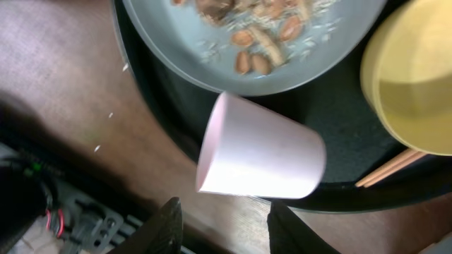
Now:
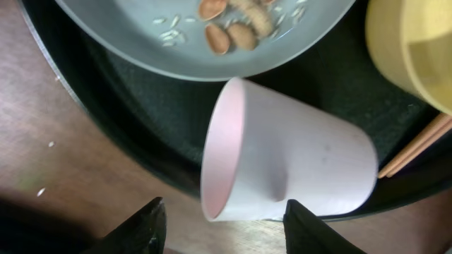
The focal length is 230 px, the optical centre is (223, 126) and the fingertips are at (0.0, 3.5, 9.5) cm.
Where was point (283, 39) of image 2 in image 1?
[291, 71]
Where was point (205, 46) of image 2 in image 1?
[231, 66]
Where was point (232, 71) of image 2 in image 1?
[246, 89]
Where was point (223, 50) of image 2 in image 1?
[243, 71]
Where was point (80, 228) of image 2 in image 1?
[119, 180]
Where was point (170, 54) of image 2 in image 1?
[204, 68]
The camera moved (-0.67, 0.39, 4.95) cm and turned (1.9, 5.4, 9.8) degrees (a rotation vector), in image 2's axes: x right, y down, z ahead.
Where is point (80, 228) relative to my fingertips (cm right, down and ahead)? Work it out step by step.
Match in image 1: (119, 180)
Lens distortion: small
Corrected for the turn = (119, 180) rotated by (-1.9, -5.4, -9.8) degrees = (103, 211)
Parallax in x = 103 − 80 = 23 px
Pixels from centre = 103 − 223 = -120 px
Depth = (focal length × move right − pixels from centre × move ahead) ÷ parallax = (230 × (-0.67) − (-120) × 4.95) ÷ 23 = (-154.1 − (-594)) ÷ 23 = 439.9 ÷ 23 = 19.1 cm
Right of the camera ≈ -12.1 cm
Down from the camera ≈ 8.7 cm
Offset = (right, down, depth) − fingertips = (-12.1, 8.7, 19.1) − (0.0, 3.5, 9.5) = (-12.1, 5.2, 9.6) cm
Between the fingers? no
